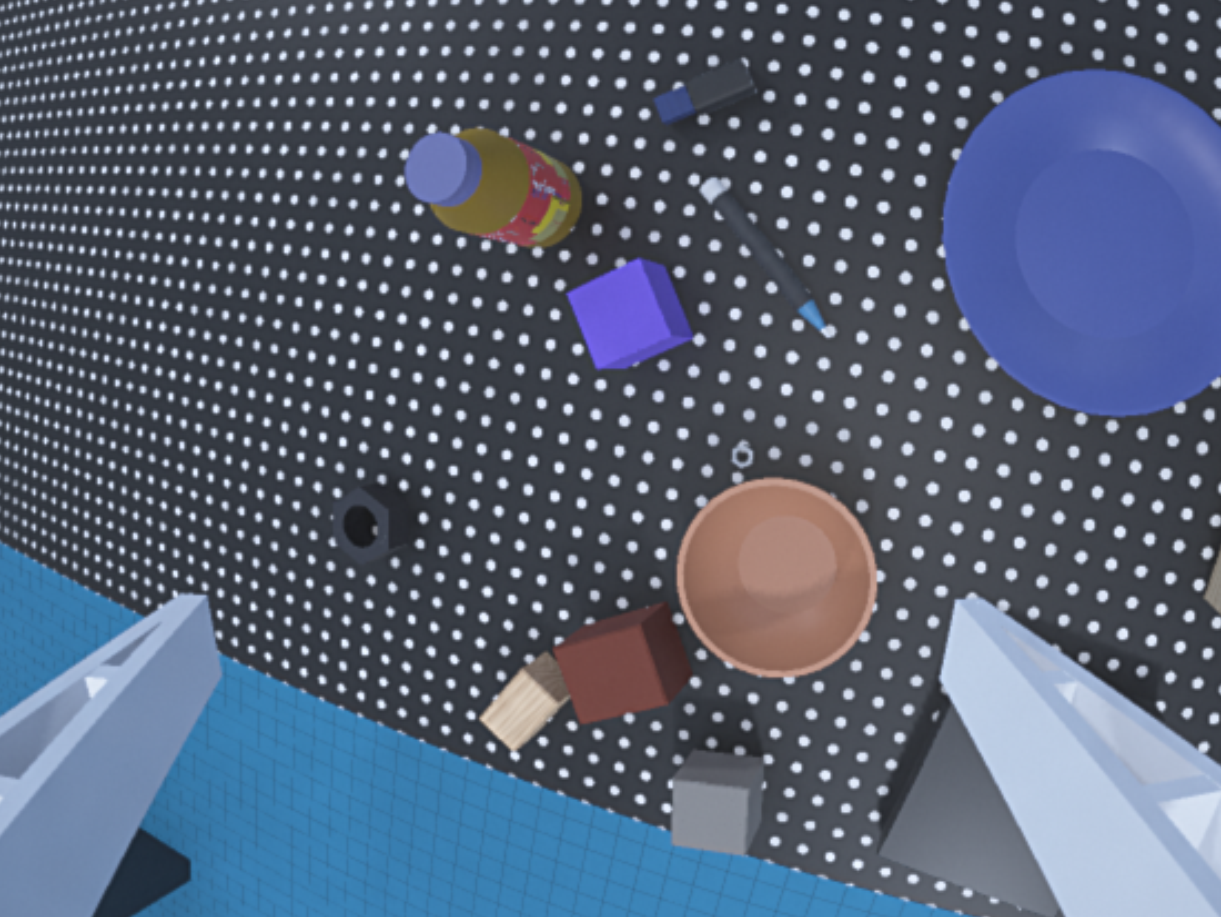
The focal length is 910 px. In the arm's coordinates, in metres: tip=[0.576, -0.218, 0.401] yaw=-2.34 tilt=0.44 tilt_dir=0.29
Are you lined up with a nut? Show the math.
Nut: pixel (738, 460)
Going straight down, the gripper lands at: (849, 437)
Offset right in the picture ≈ -0.052 m
Offset up in the picture ≈ -0.013 m
Picture right, in the arm's axes = (cos(yaw), sin(yaw)) = (cos(-2.34), sin(-2.34)) = (-0.696, -0.718)
Picture up, in the arm's axes = (-sin(yaw), cos(yaw)) = (0.718, -0.696)
Move = offset right × picture right + offset up × picture up = -0.052 × (-0.696, -0.718) + (-0.013) × (0.718, -0.696) = (0.027, 0.046) m
Target = tip + move = (0.576, -0.218) + (0.027, 0.046) = (0.603, -0.172) m
Length of the move = √(0.027² + 0.046²) = 0.053 m
Lined up (within 0.02 m)? 0.053 ≥ 0.02, so no
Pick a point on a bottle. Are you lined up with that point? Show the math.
Bottle: pixel (496, 187)
Going straight down, the gripper lands at: (849, 437)
Offset right in the picture ≈ -0.140 m
Offset up in the picture ≈ 0.108 m
Picture right, in the arm's axes = (cos(yaw), sin(yaw)) = (cos(-2.34), sin(-2.34)) = (-0.696, -0.718)
Picture up, in the arm's axes = (-sin(yaw), cos(yaw)) = (0.718, -0.696)
Move = offset right × picture right + offset up × picture up = -0.140 × (-0.696, -0.718) + 0.108 × (0.718, -0.696) = (0.175, 0.025) m
Target = tip + move = (0.576, -0.218) + (0.175, 0.025) = (0.751, -0.193) m
Length of the move = √(0.175² + 0.025²) = 0.177 m
Lined up (within 0.02 m)? 0.177 ≥ 0.02, so no
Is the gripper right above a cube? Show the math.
Cube: pixel (629, 314)
Going straight down, the gripper lands at: (849, 437)
Offset right in the picture ≈ -0.095 m
Offset up in the picture ≈ 0.055 m
Picture right, in the arm's axes = (cos(yaw), sin(yaw)) = (cos(-2.34), sin(-2.34)) = (-0.696, -0.718)
Picture up, in the arm's axes = (-sin(yaw), cos(yaw)) = (0.718, -0.696)
Move = offset right × picture right + offset up × picture up = -0.095 × (-0.696, -0.718) + 0.055 × (0.718, -0.696) = (0.106, 0.030) m
Target = tip + move = (0.576, -0.218) + (0.106, 0.030) = (0.682, -0.188) m
Length of the move = √(0.106² + 0.030²) = 0.110 m
Lined up (within 0.02 m)? 0.110 ≥ 0.02, so no
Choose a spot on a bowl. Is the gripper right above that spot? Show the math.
Bowl: pixel (778, 578)
Going straight down, the gripper lands at: (849, 437)
Offset right in the picture ≈ -0.030 m
Offset up in the picture ≈ -0.068 m
Picture right, in the arm's axes = (cos(yaw), sin(yaw)) = (cos(-2.34), sin(-2.34)) = (-0.696, -0.718)
Picture up, in the arm's axes = (-sin(yaw), cos(yaw)) = (0.718, -0.696)
Move = offset right × picture right + offset up × picture up = -0.030 × (-0.696, -0.718) + (-0.068) × (0.718, -0.696) = (-0.028, 0.069) m
Target = tip + move = (0.576, -0.218) + (-0.028, 0.069) = (0.548, -0.149) m
Length of the move = √((-0.028)² + 0.069²) = 0.074 m
Lined up (within 0.02 m)? 0.074 ≥ 0.02, so no
